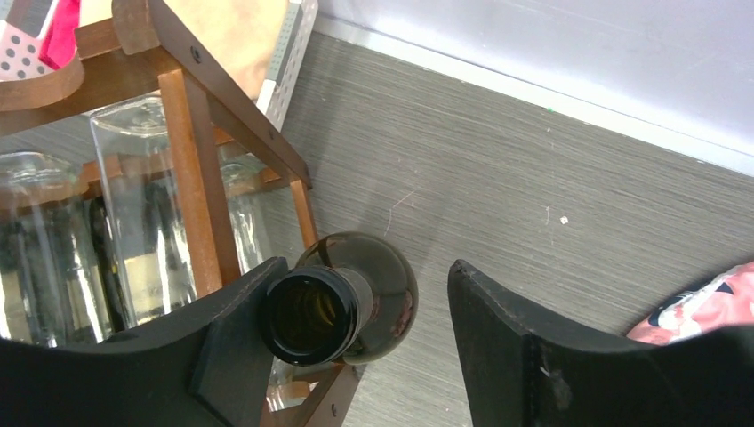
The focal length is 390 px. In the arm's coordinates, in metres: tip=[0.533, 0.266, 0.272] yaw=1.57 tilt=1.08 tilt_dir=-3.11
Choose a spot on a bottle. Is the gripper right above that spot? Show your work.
Bottle: at (339, 306)
Where the gripper would land: (372, 273)
Offset right in the picture ≈ -0.004 m
Offset up in the picture ≈ -0.015 m
Picture right, in the arm's axes = (cos(yaw), sin(yaw)) = (cos(1.57), sin(1.57)) = (0.001, 1.000)
Picture up, in the arm's axes = (-sin(yaw), cos(yaw)) = (-1.000, 0.001)
Move = offset right * picture right + offset up * picture up = -0.004 * (0.001, 1.000) + (-0.015) * (-1.000, 0.001) = (0.015, -0.004) m
Goal = tip + move = (0.533, 0.266) + (0.015, -0.004) = (0.548, 0.262) m
Distance to move = sqrt(0.015^2 + (-0.004)^2) = 0.016 m
Lined up (within 0.02 m)? 0.016 < 0.02, so yes
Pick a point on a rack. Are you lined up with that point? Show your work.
Rack: at (142, 55)
Where the gripper would land: (372, 273)
Offset right in the picture ≈ -0.089 m
Offset up in the picture ≈ 0.085 m
Picture right, in the arm's axes = (cos(yaw), sin(yaw)) = (cos(1.57), sin(1.57)) = (0.001, 1.000)
Picture up, in the arm's axes = (-sin(yaw), cos(yaw)) = (-1.000, 0.001)
Move = offset right * picture right + offset up * picture up = -0.089 * (0.001, 1.000) + 0.085 * (-1.000, 0.001) = (-0.085, -0.089) m
Goal = tip + move = (0.533, 0.266) + (-0.085, -0.089) = (0.448, 0.177) m
Distance to move = sqrt((-0.085)^2 + (-0.089)^2) = 0.123 m
Lined up (within 0.02 m)? 0.123 >= 0.02, so no
